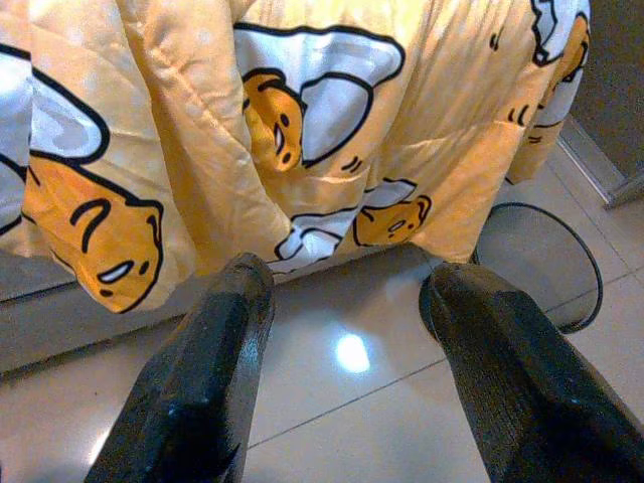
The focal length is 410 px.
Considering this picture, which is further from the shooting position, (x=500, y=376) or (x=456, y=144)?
(x=456, y=144)

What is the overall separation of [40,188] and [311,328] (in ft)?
1.944

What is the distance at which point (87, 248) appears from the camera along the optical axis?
1.013 feet

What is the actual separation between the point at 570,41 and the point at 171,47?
481mm

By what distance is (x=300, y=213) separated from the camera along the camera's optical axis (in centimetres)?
47.3

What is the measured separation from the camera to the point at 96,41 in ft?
0.829

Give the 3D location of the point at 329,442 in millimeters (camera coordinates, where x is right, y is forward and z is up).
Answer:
(13, 739, -368)

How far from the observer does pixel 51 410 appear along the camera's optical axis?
2.158 feet

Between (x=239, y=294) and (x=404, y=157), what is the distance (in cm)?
45.5

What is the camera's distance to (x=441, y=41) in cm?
39.9

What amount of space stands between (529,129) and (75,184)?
575 mm

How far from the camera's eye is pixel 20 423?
642 millimetres

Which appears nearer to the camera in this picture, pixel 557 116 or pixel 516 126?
pixel 516 126

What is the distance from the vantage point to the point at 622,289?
1003 mm

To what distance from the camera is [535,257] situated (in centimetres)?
83.8

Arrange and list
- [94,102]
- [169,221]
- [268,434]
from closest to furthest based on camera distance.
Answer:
[94,102] → [169,221] → [268,434]

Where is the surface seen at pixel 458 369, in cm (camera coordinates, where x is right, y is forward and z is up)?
(3.1, 9.3, -3.0)

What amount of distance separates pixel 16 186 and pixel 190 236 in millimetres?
141

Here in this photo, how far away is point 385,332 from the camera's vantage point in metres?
0.844

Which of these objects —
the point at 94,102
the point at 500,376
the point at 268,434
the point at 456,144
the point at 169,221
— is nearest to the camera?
the point at 500,376

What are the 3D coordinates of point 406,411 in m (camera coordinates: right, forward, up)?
(0.161, 0.788, -0.332)

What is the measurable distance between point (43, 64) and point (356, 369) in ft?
2.300

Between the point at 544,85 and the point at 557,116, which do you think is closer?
the point at 544,85
